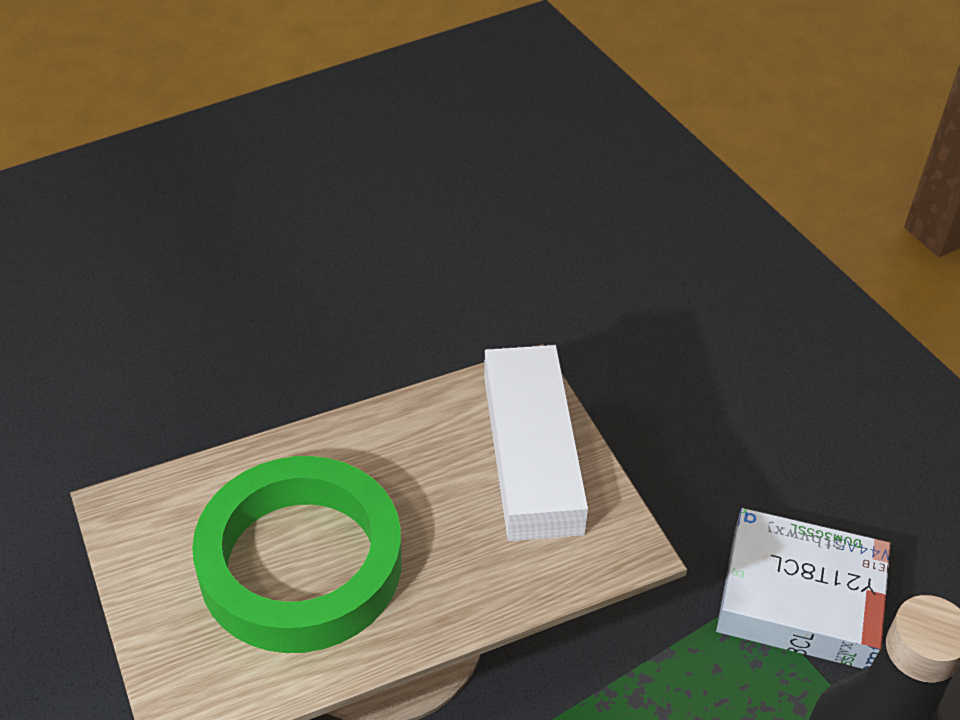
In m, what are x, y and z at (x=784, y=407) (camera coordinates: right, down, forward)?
(0.210, 0.033, 0.906)

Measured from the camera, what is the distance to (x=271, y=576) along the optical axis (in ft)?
2.235

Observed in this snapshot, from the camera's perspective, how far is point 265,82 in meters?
2.720

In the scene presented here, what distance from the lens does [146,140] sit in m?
1.091

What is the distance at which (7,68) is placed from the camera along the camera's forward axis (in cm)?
273.8

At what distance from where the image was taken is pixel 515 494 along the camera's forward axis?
690 mm

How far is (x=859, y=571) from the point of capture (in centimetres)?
78.4

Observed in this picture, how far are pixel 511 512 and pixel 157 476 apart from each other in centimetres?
19.9

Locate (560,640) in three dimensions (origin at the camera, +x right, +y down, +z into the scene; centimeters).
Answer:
(4.8, 16.7, 78.0)

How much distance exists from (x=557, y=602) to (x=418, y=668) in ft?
0.262

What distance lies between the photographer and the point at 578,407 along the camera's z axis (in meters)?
0.762

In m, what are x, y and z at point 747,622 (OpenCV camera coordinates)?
(0.156, 0.154, 0.768)

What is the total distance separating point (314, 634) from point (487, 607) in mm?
90

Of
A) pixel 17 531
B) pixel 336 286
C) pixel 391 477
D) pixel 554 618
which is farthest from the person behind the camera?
pixel 336 286

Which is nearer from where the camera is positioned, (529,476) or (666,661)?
(529,476)

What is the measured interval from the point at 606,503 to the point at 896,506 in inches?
9.54

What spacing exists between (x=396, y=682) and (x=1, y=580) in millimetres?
297

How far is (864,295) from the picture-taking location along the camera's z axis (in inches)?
38.64

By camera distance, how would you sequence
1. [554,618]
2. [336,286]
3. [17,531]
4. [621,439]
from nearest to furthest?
1. [554,618]
2. [17,531]
3. [621,439]
4. [336,286]

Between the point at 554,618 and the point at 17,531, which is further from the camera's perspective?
the point at 17,531

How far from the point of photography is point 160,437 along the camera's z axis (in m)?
0.879

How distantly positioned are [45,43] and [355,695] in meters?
2.476
